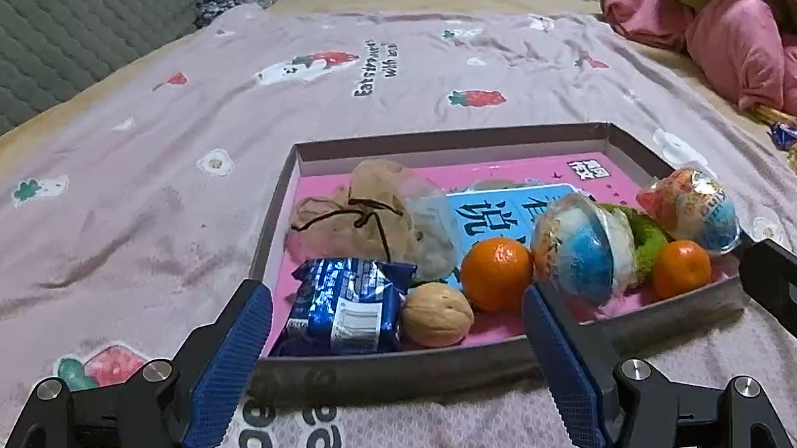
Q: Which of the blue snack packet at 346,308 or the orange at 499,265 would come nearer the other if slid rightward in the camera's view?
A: the blue snack packet
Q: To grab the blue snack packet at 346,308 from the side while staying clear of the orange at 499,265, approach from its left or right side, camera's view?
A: left
